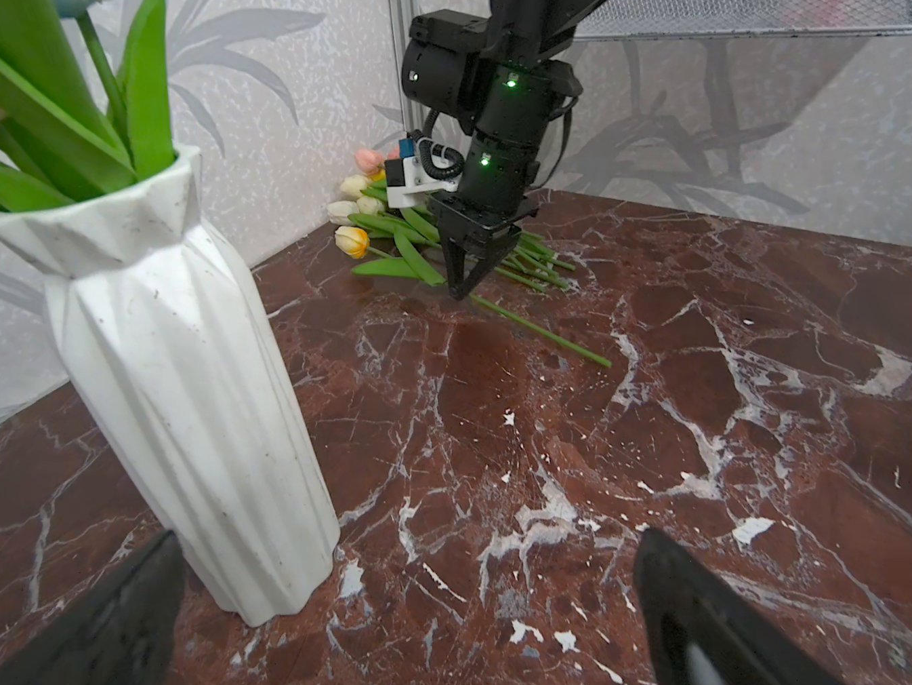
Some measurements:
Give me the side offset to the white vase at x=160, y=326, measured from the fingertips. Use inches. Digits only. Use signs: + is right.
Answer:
-3.4
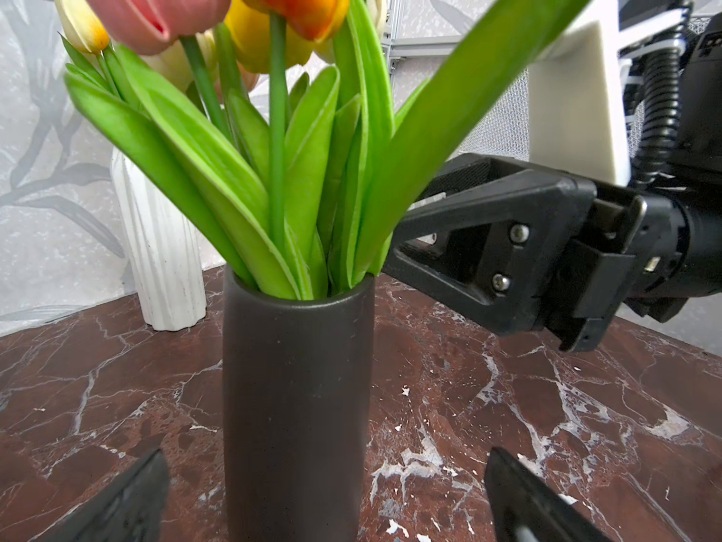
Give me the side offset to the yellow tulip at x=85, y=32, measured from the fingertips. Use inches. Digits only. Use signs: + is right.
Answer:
-7.9
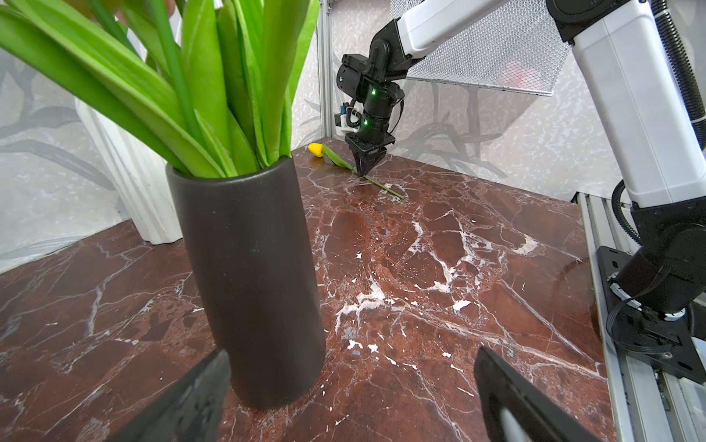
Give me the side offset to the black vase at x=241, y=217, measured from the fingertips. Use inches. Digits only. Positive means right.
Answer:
-2.3
